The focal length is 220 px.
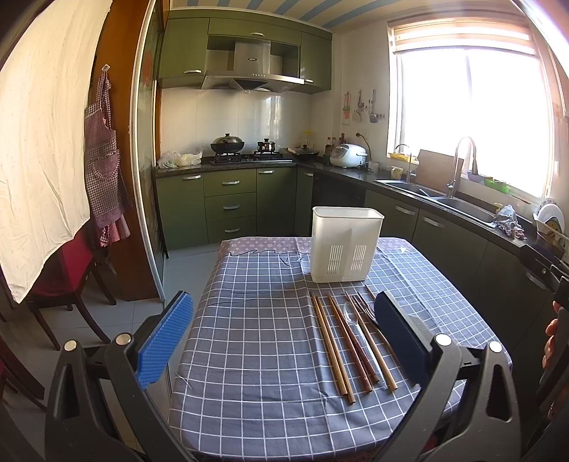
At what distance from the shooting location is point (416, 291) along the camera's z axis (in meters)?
0.429

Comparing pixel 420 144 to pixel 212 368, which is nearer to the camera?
pixel 212 368

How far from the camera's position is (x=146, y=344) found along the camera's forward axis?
0.064 metres

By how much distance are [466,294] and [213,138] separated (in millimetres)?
2417

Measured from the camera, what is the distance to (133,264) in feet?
3.819

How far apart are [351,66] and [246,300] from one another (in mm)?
2384

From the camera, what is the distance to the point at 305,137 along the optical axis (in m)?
2.456

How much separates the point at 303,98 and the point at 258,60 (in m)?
0.821

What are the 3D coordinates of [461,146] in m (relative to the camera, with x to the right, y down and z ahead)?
(1.206, -0.583, 1.025)

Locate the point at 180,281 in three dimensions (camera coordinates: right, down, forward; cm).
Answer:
(-79.9, 37.9, 154.8)

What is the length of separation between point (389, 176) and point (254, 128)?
150.5 centimetres

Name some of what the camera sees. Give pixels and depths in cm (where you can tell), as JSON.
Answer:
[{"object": "table", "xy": [256, 355], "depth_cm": 29.4}, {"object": "clear spoon", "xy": [350, 318]}]

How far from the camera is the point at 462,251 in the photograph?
0.728 metres

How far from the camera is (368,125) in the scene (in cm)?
175.6

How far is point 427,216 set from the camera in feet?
2.931

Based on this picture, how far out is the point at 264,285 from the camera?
1.514ft

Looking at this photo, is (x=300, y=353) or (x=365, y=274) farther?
(x=365, y=274)
